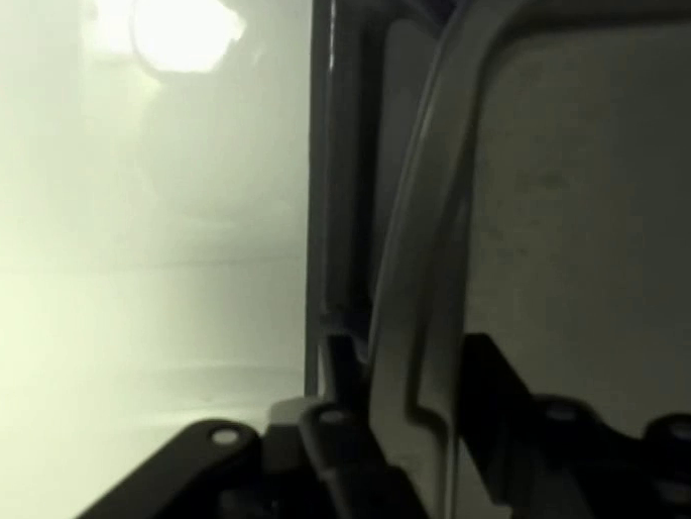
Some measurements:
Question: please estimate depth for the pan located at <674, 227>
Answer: 20.1 cm

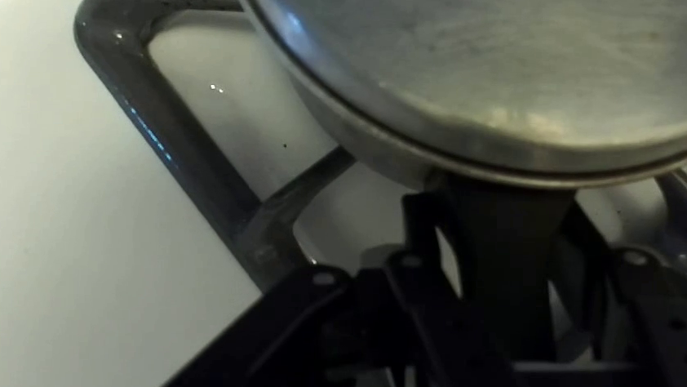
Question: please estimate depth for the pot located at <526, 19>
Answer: 12.4 cm

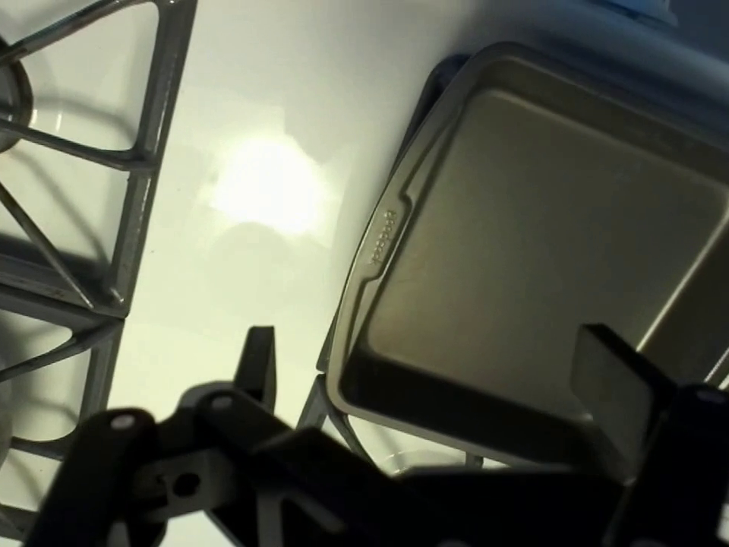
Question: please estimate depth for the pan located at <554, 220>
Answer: 38.4 cm

